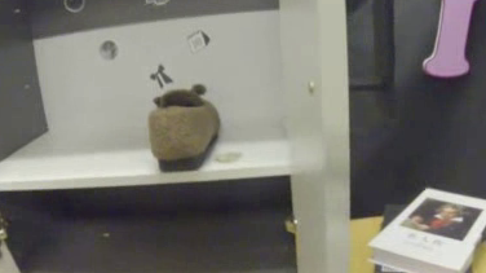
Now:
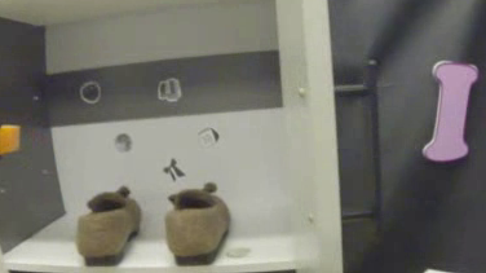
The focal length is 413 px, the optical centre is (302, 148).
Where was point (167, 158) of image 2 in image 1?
[154, 64]
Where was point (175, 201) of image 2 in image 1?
[160, 102]
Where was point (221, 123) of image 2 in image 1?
[212, 26]
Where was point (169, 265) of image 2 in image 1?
[154, 173]
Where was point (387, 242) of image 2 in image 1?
[382, 162]
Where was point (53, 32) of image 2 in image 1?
out of view
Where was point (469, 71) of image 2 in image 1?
out of view
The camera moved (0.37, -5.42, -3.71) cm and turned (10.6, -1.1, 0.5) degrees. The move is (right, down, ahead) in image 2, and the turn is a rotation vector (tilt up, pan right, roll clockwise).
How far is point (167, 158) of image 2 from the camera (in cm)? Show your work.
Same point in image 1: (154, 64)
Lens distortion: too large to triangulate
Depth ≈ 78.4 cm
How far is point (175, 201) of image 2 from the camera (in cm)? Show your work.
Same point in image 1: (160, 102)
Lens distortion: too large to triangulate
Depth ≈ 61.4 cm
